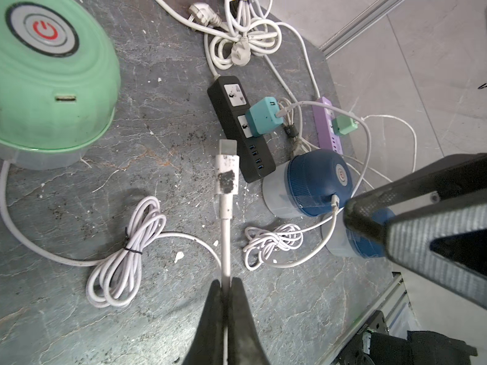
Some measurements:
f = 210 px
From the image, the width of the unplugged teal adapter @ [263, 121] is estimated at 1.9 in.
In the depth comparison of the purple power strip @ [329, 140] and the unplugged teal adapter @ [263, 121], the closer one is the unplugged teal adapter.
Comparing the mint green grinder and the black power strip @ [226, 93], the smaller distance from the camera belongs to the mint green grinder.
